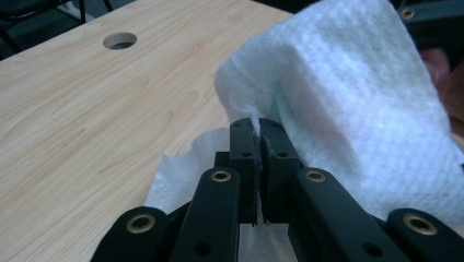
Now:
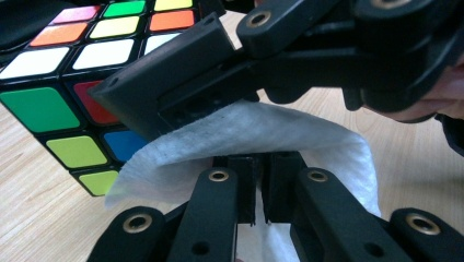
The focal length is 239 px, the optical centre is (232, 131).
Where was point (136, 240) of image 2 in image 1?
on the gripper
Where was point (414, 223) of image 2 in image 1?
on the gripper
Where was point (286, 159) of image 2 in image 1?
on the gripper
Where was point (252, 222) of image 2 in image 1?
on the gripper
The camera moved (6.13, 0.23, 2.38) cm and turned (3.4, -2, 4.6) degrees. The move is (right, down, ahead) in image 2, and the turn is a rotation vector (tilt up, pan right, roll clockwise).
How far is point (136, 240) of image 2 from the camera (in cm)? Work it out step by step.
Same point in image 1: it moves with the camera, so can't triangulate
Estimated depth ≈ 6.2 cm
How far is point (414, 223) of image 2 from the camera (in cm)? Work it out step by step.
Same point in image 1: it moves with the camera, so can't triangulate
Estimated depth ≈ 6.6 cm
